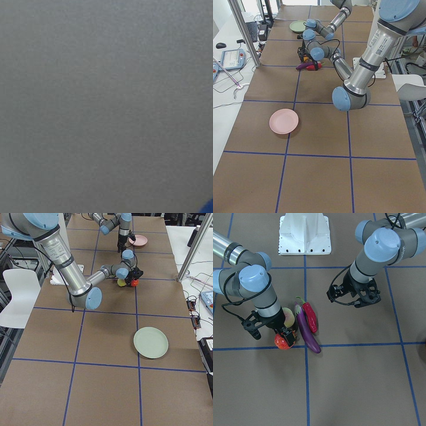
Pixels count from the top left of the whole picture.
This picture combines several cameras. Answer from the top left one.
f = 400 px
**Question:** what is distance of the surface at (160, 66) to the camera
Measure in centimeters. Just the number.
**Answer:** 18.4

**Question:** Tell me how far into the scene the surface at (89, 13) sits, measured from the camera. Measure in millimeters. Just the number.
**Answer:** 199

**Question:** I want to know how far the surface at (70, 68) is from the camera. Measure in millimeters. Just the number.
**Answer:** 199

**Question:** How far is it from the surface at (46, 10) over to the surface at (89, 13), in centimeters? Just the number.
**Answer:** 2.4

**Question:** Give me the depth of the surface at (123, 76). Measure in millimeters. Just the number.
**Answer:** 189

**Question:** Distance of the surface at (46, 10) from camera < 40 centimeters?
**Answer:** Yes

